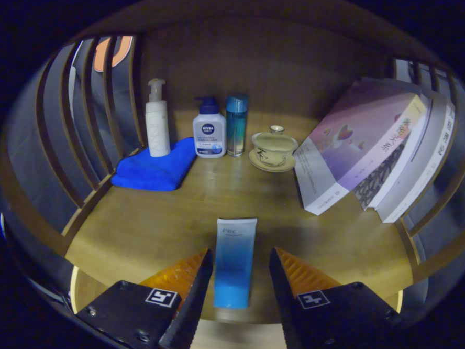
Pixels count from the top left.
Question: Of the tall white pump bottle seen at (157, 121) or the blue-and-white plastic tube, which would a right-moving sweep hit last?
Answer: The blue-and-white plastic tube

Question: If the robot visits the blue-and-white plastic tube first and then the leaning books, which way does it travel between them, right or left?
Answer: Right

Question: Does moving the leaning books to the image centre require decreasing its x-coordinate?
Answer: Yes

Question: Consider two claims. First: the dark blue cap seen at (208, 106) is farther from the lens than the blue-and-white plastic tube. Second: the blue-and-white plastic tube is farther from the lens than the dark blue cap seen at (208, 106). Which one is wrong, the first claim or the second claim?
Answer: The second claim

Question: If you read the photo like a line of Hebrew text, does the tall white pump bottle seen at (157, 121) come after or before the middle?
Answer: After

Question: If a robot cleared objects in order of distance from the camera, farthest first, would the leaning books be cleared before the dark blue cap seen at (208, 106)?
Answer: No

